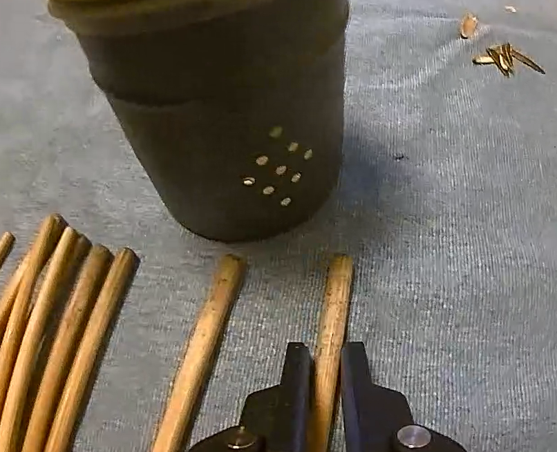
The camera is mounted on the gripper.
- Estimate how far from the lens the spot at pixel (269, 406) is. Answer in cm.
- 8.9 cm.
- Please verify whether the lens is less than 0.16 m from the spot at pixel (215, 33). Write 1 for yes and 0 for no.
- 1
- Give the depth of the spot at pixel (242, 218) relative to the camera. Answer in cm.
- 13.6 cm.
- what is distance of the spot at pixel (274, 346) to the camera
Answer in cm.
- 12.9 cm.
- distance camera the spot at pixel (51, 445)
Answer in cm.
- 11.4 cm.
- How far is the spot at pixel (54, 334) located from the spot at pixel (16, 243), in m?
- 0.053 m.
